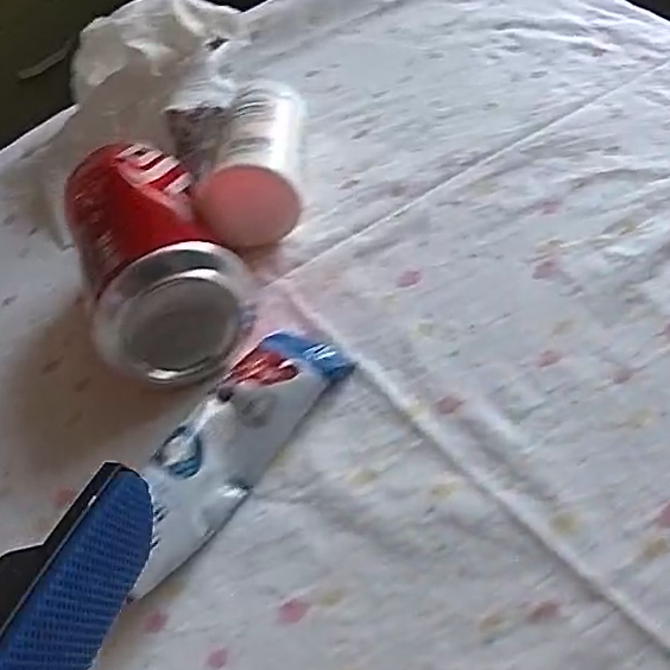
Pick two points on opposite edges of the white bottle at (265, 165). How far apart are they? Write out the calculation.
True span: about 3.9 cm
Opposite edges: (211, 164), (301, 167)
Span in pixels = sqrt((301 - 211)^2 + (167 - 164)^2) = 90 px
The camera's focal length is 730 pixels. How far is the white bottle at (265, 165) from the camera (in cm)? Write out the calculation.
Distance from the camera = focal length * true span / span in pixels = 730 * 3.9 / 90 = 31.6 cm
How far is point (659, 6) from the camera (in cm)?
97.1
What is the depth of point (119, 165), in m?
0.278
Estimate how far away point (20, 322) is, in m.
0.324
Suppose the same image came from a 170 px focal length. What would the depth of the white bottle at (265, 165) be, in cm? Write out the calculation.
Distance from the camera = focal length * true span / span in pixels = 170 * 3.9 / 90 = 7.4 cm
